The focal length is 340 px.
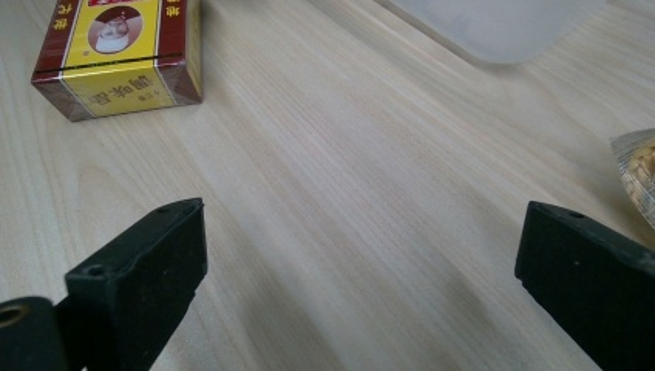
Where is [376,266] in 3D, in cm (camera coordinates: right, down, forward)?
(1.7, 2.8, 11.7)

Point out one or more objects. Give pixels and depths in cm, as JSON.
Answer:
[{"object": "box", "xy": [122, 47], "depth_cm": 13.8}]

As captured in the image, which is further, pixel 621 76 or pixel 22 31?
pixel 22 31

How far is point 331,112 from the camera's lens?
0.15 m

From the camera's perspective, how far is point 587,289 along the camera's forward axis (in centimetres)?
6.7

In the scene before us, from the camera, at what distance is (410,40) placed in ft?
0.57

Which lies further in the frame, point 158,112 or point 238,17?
point 238,17

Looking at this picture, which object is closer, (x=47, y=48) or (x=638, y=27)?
(x=47, y=48)

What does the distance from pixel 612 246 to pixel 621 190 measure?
9.3 cm

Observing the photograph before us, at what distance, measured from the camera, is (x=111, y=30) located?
0.471 feet

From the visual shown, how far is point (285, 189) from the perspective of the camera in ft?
0.44

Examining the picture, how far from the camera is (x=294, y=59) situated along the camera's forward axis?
6.69 inches

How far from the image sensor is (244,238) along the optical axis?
12.3 cm

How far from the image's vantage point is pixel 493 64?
166mm

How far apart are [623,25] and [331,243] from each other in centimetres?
19.9

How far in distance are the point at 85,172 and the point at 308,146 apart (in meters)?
0.09

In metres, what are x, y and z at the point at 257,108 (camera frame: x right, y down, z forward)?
(-0.032, -0.035, 0.154)

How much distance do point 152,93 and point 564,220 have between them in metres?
0.15
